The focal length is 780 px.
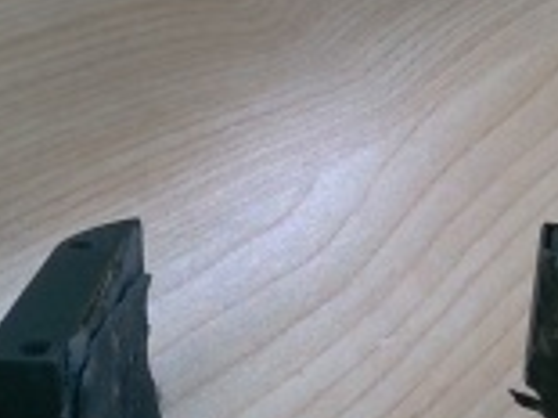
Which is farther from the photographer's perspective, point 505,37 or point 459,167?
point 505,37

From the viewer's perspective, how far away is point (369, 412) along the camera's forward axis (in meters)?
0.148

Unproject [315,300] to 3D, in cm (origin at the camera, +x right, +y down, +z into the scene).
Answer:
(0.7, 1.8, 15.5)

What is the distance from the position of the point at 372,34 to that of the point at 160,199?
7.3 centimetres

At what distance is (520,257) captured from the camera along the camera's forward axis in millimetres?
177

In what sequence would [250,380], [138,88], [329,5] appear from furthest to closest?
1. [329,5]
2. [138,88]
3. [250,380]

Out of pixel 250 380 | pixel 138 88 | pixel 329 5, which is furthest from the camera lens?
pixel 329 5

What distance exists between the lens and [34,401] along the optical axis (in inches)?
2.68

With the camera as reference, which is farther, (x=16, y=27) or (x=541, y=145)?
(x=541, y=145)

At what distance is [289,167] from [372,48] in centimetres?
4.3

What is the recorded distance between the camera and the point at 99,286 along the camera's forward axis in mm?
83

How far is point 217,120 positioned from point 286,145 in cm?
1.6

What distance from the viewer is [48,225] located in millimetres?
144

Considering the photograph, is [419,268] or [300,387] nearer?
[300,387]

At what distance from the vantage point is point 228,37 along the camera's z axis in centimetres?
17.9

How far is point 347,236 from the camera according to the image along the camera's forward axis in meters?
0.165

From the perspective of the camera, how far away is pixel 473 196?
0.594 feet

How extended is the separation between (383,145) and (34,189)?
0.077 metres

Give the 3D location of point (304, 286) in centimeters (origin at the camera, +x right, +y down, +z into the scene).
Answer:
(0.5, 1.6, 15.6)

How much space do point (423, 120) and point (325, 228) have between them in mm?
41

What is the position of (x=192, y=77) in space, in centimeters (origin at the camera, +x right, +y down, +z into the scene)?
(-1.9, -2.8, 17.1)

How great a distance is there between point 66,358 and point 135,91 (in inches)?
4.03

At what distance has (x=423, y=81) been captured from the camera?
0.631ft
